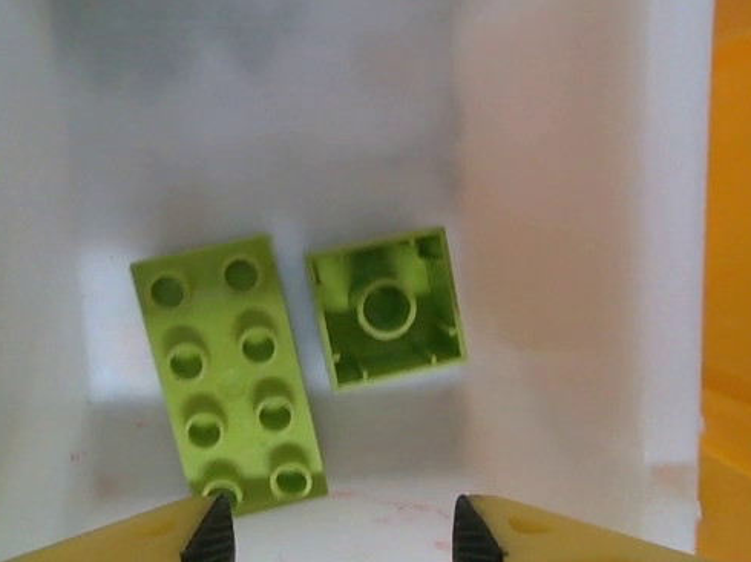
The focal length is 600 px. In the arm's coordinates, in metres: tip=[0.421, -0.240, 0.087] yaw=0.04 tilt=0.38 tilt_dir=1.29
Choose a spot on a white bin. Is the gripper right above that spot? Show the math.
White bin: pixel (572, 244)
Where the gripper would land: (316, 436)
Offset right in the picture ≈ 0.072 m
Offset up in the picture ≈ 0.044 m
Picture right, in the arm's axes = (cos(yaw), sin(yaw)) = (cos(0.04), sin(0.04)) = (0.999, 0.040)
Picture up, in the arm's axes = (-sin(yaw), cos(yaw)) = (-0.040, 0.999)
Move = offset right · picture right + offset up · picture up = 0.072 · (0.999, 0.040) + 0.044 · (-0.040, 0.999) = (0.070, 0.047) m
New position = tip + move = (0.421, -0.240) + (0.070, 0.047) = (0.491, -0.193) m
Length of the move = √(0.070² + 0.047²) = 0.084 m
Lined up (within 0.02 m)? 0.084 ≥ 0.02, so no
